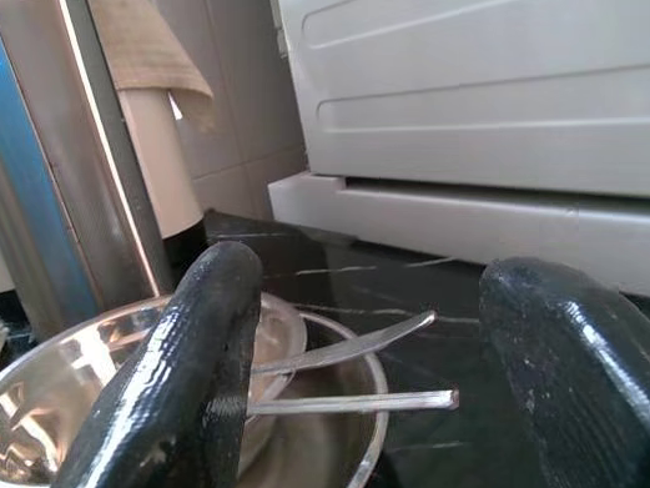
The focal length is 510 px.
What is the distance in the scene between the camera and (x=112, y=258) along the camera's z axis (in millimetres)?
354

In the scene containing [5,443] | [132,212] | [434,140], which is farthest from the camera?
[434,140]

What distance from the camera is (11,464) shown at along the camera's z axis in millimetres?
189

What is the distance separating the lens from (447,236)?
1.467 ft

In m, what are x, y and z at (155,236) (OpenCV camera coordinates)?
(-0.130, -0.006, 0.375)

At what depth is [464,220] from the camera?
42.5 centimetres

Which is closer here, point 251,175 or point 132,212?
point 132,212

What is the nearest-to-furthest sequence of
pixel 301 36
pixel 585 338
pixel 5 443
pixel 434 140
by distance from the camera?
pixel 585 338 < pixel 5 443 < pixel 434 140 < pixel 301 36

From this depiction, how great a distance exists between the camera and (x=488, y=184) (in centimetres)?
40.4

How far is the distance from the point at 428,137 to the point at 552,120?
4.36 inches

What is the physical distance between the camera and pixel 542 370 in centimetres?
7.7

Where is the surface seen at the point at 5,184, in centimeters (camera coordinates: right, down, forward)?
(-21.1, -4.0, 31.8)

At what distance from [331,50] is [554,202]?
25.6cm

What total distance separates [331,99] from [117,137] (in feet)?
0.785

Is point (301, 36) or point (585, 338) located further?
point (301, 36)

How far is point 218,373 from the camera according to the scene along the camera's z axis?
64mm

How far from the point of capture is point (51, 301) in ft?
1.127

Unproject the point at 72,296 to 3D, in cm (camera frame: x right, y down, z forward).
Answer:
(-18.0, 3.7, 34.6)

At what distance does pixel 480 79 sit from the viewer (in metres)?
0.378

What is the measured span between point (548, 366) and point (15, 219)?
351 millimetres

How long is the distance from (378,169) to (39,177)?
30.0 centimetres
